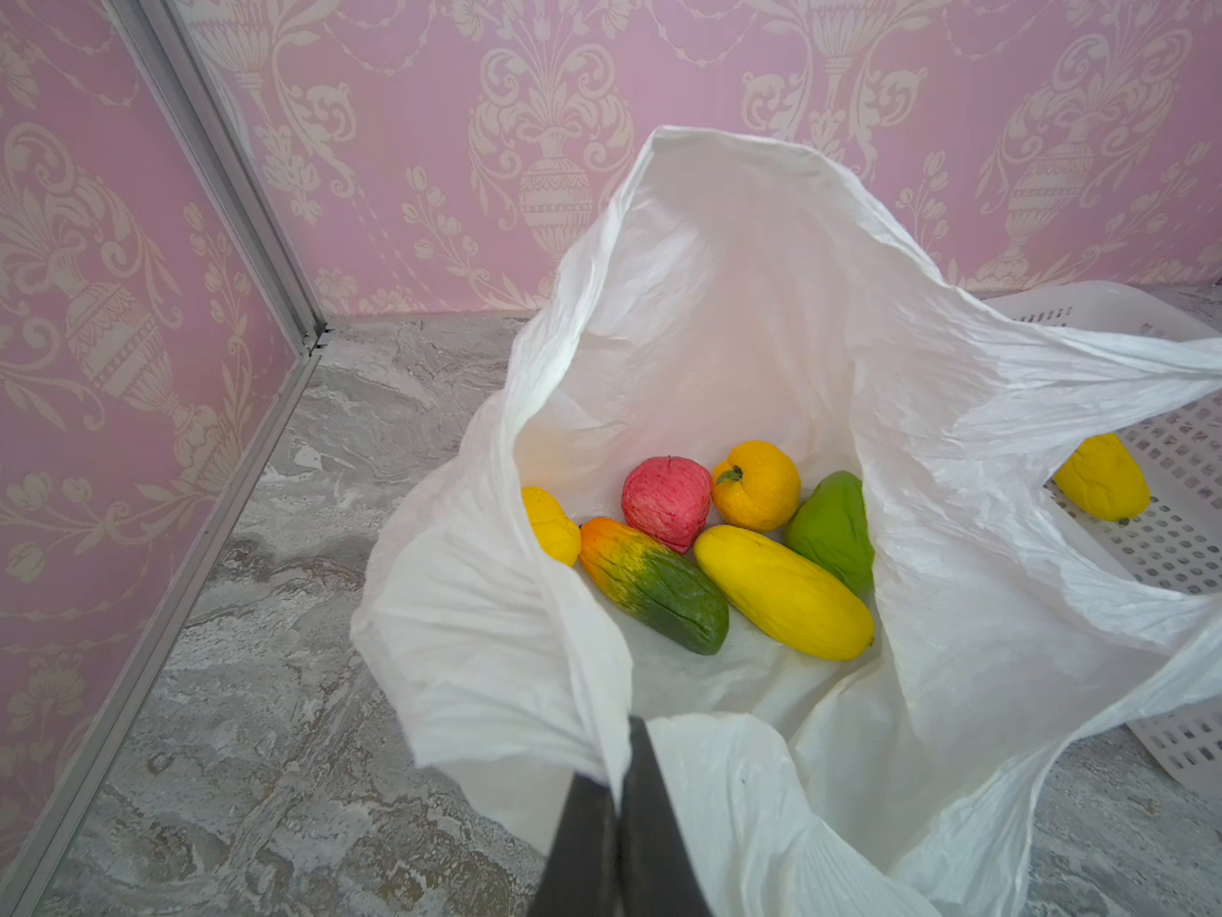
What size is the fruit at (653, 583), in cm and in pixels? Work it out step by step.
True size ≈ 11.2 cm
Edge pixels: (581, 537), (727, 631)
Apparent size = √((727 − 581)² + (631 − 537)²) = 174 px
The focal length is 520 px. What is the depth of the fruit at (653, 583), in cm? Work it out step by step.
Depth = focal length × true size ÷ apparent size = 520 × 11.2 ÷ 174 = 33.5 cm
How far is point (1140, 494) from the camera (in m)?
0.389
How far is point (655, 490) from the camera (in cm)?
36.4
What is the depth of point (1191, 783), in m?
0.293
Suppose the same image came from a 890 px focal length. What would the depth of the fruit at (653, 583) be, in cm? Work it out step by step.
Depth = focal length × true size ÷ apparent size = 890 × 11.2 ÷ 174 = 57.3 cm
